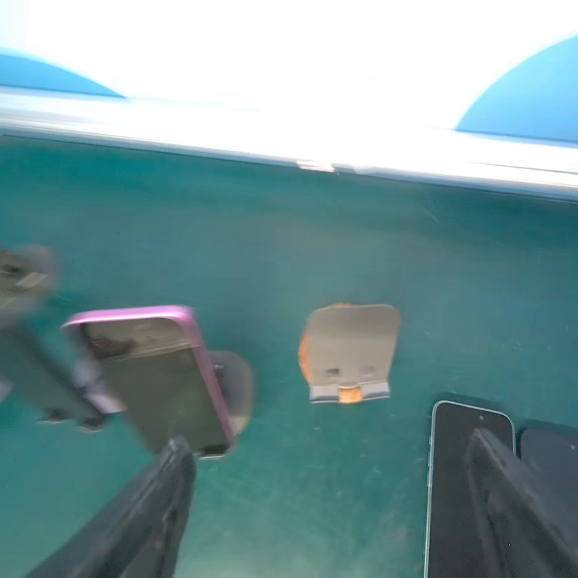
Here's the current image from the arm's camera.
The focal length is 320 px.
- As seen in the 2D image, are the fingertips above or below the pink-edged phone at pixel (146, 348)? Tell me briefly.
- The fingertips appear below the pink-edged phone at pixel (146, 348) in the 2D image.
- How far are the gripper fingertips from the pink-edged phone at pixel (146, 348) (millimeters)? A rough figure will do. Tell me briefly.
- About 151 mm straight-line.
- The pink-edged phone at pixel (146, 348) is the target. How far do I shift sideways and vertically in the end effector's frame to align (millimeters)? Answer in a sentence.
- Shift 108 mm to the left and 45 mm down.
